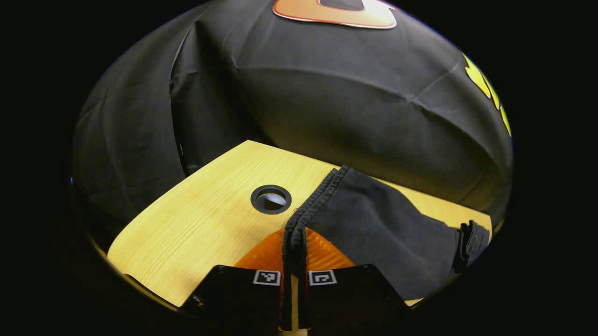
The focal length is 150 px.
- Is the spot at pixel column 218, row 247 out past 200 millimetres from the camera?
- No.
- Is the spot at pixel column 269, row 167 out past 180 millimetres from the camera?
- Yes.
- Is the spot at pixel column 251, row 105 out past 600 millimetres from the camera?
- No.
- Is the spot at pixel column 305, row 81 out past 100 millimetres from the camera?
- Yes.
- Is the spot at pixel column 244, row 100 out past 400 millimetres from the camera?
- No.
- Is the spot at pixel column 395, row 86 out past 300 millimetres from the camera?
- No.
